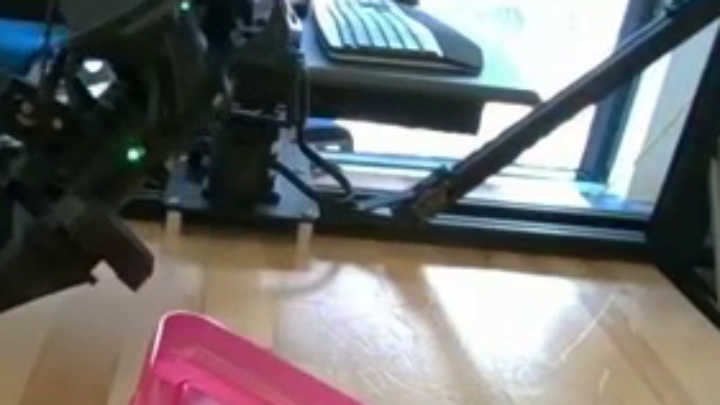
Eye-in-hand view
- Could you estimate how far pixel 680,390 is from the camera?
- 0.564 m
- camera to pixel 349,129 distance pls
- 1.022 m
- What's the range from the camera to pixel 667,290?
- 0.721 m
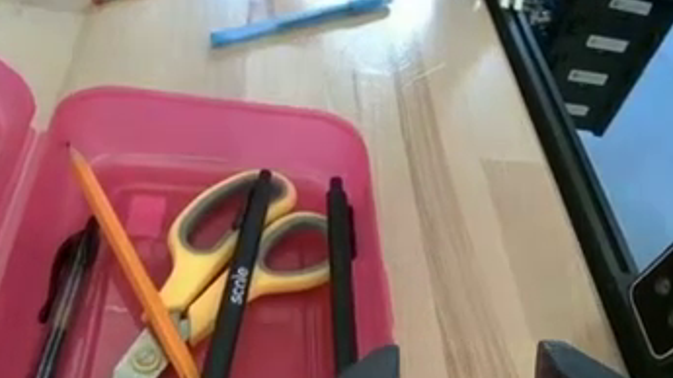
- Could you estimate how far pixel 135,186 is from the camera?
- 0.311 m
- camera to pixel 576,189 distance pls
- 0.366 m
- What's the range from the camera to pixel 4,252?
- 0.236 m
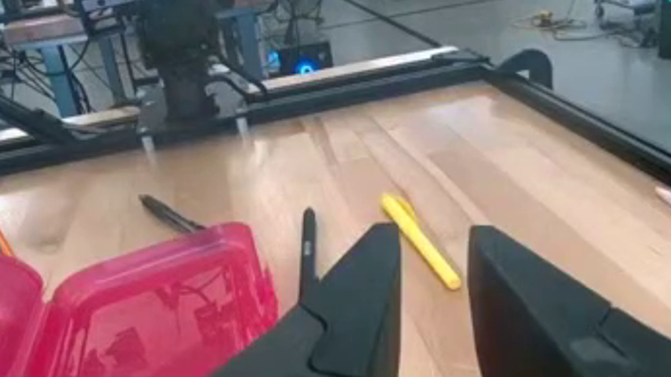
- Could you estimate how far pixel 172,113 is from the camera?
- 0.736 m
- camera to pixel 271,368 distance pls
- 0.062 m
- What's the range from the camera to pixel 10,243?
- 0.567 m
